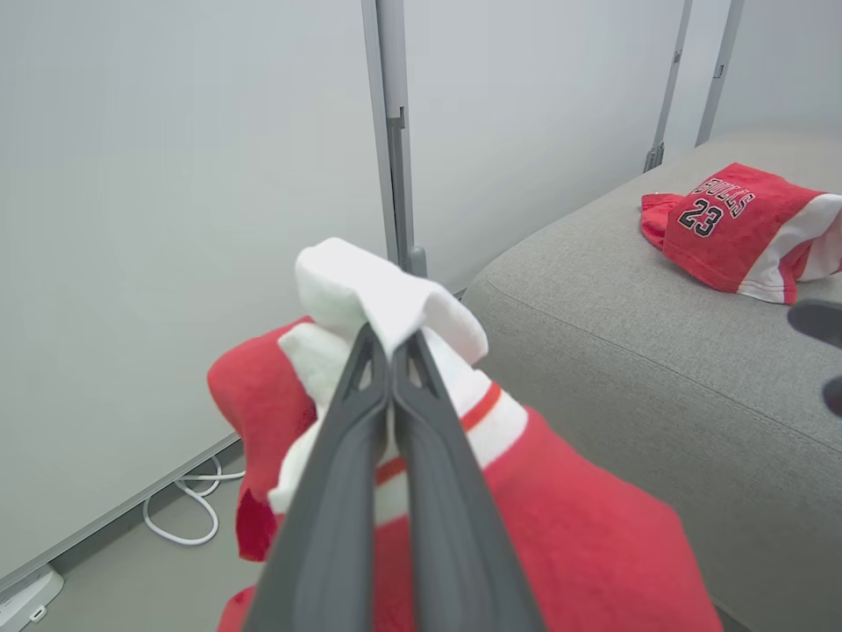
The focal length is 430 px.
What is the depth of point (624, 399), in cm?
41.2
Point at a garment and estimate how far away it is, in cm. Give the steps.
Position in the image: (757, 231)
Opposite edges: (728, 292), (765, 172)
Apparent size = √((765 − 728)² + (292 − 172)²) = 126 px
Actual size ≈ 12.2 cm
Distance from the camera = focal length × actual size ÷ apparent size = 430 × 12.2 ÷ 126 = 41.6 cm
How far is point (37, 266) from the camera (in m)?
0.451
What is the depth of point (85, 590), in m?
0.580
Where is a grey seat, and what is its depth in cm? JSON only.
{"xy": [664, 367], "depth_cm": 39.3}
